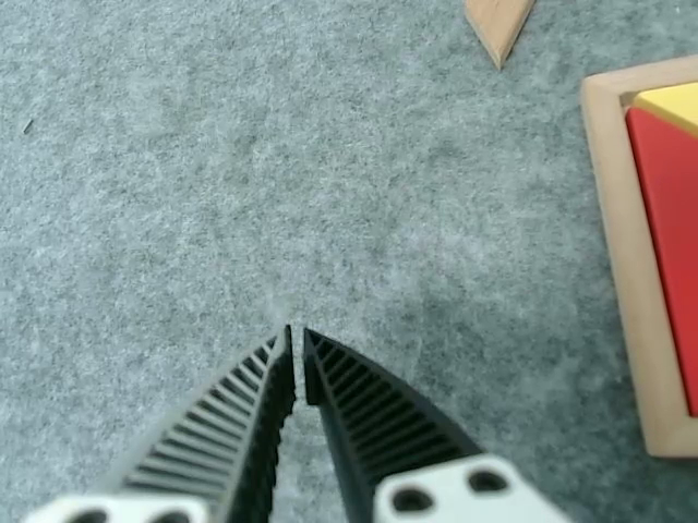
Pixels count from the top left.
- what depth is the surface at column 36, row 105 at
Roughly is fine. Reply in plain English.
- It's 27 cm away.
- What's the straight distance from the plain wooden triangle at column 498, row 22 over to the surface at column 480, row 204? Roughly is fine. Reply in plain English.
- Around 7 cm, point to point.
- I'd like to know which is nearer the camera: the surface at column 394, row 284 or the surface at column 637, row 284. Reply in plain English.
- The surface at column 637, row 284 is closer to the camera.
